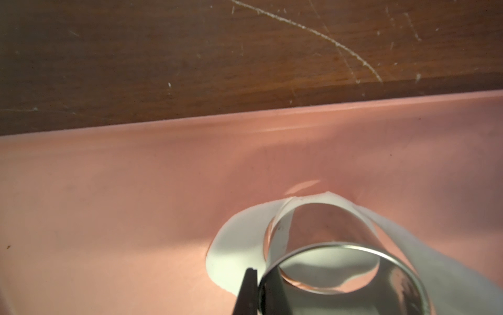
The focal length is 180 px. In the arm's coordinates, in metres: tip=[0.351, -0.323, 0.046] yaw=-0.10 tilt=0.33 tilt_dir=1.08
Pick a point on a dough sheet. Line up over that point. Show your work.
Dough sheet: at (240, 245)
Going straight down, the gripper lands at: (247, 246)
Gap right in the image: about -0.004 m
Gap up in the image: about 0.001 m
Image right, in the arm's axes = (cos(yaw), sin(yaw)) = (cos(-0.10), sin(-0.10)) = (0.995, -0.100)
Image up, in the arm's axes = (-sin(yaw), cos(yaw)) = (0.100, 0.995)
Move = gap right * image right + gap up * image up = -0.004 * (0.995, -0.100) + 0.001 * (0.100, 0.995) = (-0.004, 0.001) m
Target = tip + move = (0.351, -0.323) + (-0.004, 0.001) = (0.347, -0.322) m
Length of the move = sqrt((-0.004)^2 + 0.001^2) = 0.004 m
Lined up before moving (within 0.02 m)? 0.004 < 0.02, so yes
